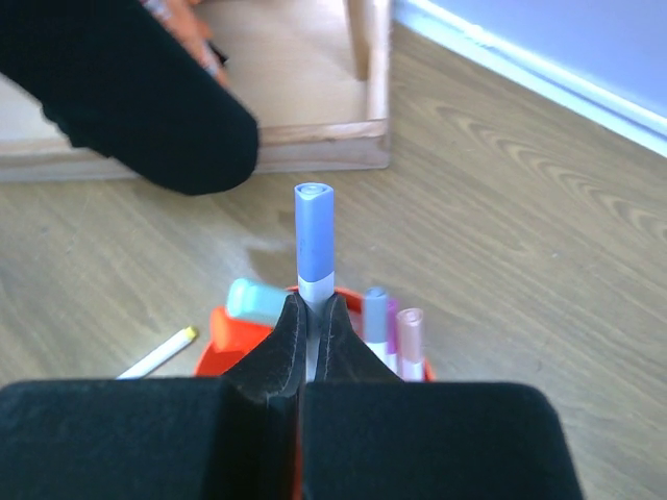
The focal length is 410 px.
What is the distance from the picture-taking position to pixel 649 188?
0.335m

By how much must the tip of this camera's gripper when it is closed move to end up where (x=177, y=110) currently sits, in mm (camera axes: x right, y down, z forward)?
(-84, -99, 81)

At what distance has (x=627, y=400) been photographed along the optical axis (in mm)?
292

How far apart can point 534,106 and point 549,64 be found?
0.050 m

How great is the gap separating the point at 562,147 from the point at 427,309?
18.9 cm

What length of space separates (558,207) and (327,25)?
297mm

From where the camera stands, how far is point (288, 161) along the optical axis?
0.371 meters

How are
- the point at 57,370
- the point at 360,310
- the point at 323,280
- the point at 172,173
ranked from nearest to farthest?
1. the point at 323,280
2. the point at 360,310
3. the point at 172,173
4. the point at 57,370

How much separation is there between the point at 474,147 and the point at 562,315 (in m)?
0.162

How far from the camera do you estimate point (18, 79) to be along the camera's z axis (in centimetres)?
19.1

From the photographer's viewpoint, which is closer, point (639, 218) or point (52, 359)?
point (639, 218)

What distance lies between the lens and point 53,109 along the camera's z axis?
211mm

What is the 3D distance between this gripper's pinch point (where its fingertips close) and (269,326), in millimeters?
105

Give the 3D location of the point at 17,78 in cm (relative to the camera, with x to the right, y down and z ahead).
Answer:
(-15.0, -8.2, 19.0)

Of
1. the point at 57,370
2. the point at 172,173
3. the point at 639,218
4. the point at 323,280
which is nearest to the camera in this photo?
the point at 323,280

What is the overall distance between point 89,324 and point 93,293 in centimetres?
2.9

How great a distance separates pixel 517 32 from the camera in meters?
0.385

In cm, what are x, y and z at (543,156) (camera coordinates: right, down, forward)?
(18.2, -8.4, 35.7)

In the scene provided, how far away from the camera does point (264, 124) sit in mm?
407

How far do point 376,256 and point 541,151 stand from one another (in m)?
0.173

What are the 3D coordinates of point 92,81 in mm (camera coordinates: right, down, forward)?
(-121, -84, 200)

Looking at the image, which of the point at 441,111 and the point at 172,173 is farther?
the point at 441,111

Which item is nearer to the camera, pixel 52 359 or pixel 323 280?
pixel 323 280

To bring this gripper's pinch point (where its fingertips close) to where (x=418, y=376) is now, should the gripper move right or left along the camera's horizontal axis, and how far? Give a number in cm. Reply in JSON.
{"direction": "right", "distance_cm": 5.0}

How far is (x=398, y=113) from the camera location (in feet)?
1.286

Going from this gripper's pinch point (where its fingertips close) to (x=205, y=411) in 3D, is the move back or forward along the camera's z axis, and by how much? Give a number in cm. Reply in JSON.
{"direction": "back", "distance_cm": 11.4}

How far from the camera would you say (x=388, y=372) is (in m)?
0.082
